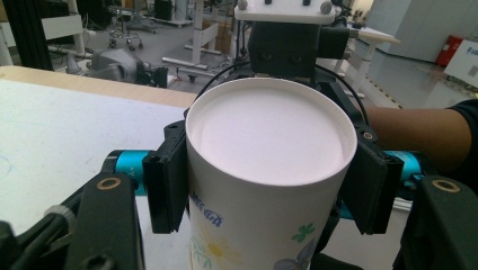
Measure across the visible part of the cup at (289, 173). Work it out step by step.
Physical size ≈ 5.0 cm
Endpoints: (188, 173), (345, 173)
Size in the image = 345 - 188 = 157 px
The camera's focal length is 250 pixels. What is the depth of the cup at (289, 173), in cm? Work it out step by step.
Distance from the camera = focal length * physical size / size in the image = 250 * 5.0 / 157 = 8.0 cm
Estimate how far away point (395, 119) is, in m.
0.26
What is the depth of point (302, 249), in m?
0.09
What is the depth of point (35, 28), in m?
1.03
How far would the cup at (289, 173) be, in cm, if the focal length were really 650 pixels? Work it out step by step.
Distance from the camera = focal length * physical size / size in the image = 650 * 5.0 / 157 = 20.7 cm
